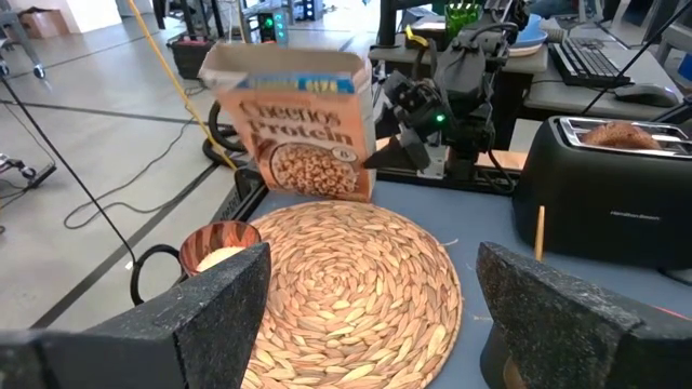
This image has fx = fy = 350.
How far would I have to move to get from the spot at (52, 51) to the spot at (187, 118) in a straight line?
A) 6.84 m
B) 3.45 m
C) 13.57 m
B)
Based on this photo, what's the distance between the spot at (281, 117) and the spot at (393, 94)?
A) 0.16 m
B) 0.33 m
A)
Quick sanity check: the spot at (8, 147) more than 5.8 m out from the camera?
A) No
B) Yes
A)
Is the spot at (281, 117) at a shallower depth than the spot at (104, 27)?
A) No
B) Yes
B)
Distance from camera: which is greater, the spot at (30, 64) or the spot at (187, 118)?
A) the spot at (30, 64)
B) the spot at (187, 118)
A)
